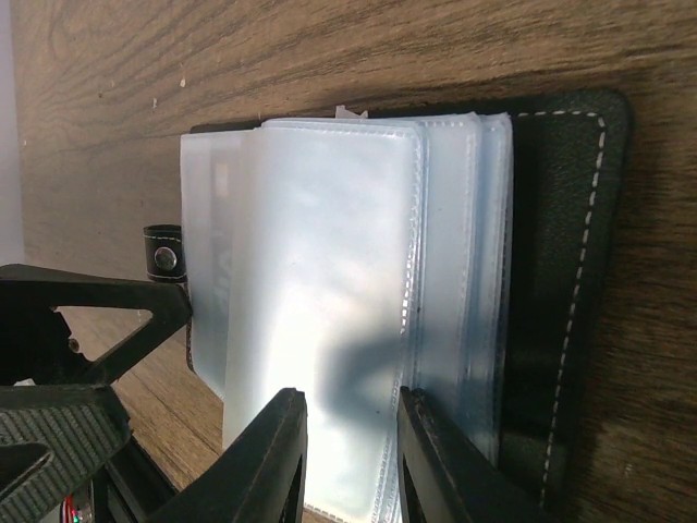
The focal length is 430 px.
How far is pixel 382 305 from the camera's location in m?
0.087

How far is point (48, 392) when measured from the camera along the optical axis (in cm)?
9.6

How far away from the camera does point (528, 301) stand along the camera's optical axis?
7.5 cm

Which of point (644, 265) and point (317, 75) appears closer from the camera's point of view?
point (644, 265)

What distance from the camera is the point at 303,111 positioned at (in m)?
0.127

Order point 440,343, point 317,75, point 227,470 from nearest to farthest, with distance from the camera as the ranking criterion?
point 227,470, point 440,343, point 317,75

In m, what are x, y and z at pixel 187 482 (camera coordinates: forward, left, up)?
(0.209, 0.079, -0.109)

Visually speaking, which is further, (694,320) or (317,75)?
(317,75)

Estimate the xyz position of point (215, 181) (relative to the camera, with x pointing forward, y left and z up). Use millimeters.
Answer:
(140, 43, 26)

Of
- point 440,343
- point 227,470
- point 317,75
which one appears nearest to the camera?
point 227,470

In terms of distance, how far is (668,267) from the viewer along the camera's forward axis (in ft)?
0.215

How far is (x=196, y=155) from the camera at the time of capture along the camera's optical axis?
0.146 meters

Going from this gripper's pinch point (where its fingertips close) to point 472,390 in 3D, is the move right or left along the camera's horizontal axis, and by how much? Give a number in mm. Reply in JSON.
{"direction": "right", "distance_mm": 22}

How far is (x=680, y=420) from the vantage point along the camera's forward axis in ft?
0.216

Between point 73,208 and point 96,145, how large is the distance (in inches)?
3.29

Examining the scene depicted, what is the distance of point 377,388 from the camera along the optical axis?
3.63 inches

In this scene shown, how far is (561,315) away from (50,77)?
1.493 ft

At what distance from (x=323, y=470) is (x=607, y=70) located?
0.335 ft

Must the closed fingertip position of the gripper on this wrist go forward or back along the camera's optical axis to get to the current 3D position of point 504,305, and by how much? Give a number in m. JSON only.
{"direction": "back", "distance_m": 0.019}

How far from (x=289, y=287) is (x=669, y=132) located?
0.078 meters

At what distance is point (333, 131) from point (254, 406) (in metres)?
0.077

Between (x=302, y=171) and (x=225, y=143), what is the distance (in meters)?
0.051

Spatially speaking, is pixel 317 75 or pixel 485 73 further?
pixel 317 75

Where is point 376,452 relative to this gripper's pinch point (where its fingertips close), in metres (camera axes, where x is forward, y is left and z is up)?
(0.001, -0.005, -0.009)

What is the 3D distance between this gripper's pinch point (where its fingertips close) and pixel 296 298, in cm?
3.0

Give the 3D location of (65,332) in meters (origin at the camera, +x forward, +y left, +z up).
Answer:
(0.178, 0.118, -0.030)

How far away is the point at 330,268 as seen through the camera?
94 millimetres
